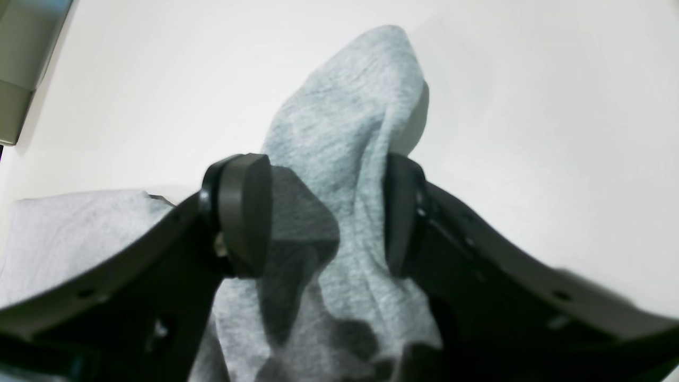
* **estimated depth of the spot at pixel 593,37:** 4.4 inches.
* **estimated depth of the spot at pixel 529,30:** 4.8 inches.
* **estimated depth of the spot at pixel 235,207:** 3.1 inches.
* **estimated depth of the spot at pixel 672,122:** 3.8 inches.
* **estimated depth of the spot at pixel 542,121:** 4.5 inches.
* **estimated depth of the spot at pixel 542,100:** 4.5 inches.
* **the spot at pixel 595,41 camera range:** 4.4 inches.
